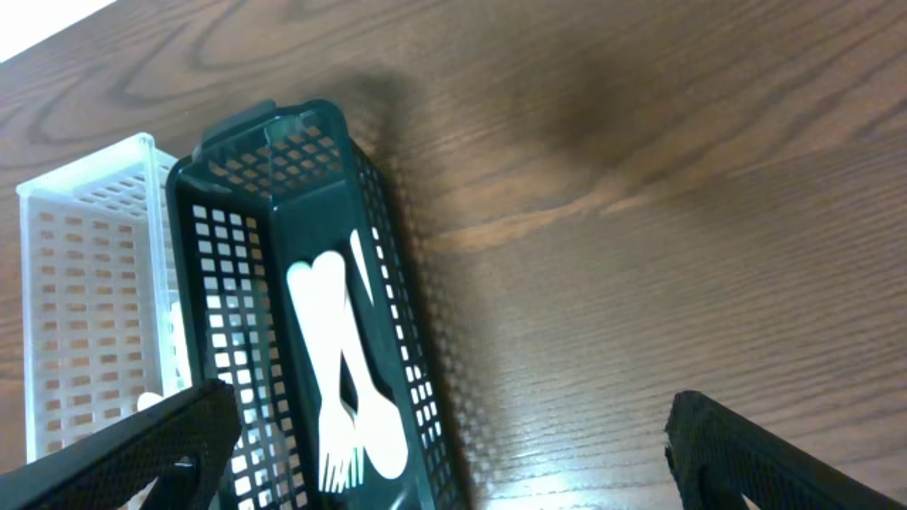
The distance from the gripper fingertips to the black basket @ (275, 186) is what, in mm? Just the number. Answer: 278
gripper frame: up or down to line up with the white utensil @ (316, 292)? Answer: down
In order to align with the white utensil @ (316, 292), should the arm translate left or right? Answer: left
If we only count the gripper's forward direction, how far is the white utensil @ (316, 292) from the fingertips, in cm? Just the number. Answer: 21.1
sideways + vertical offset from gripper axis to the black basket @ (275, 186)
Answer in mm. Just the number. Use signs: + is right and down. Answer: -126, 22
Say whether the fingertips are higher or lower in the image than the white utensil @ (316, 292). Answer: lower
